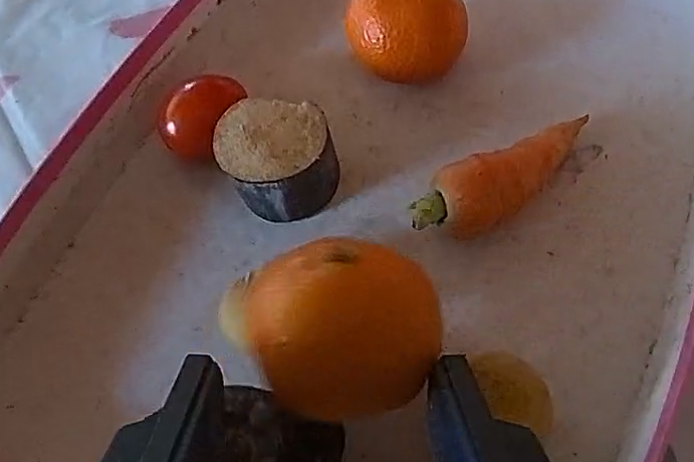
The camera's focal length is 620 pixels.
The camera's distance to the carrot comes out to 159 mm.
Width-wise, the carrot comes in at 18 mm.
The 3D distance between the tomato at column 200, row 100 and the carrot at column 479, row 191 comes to 92 mm.
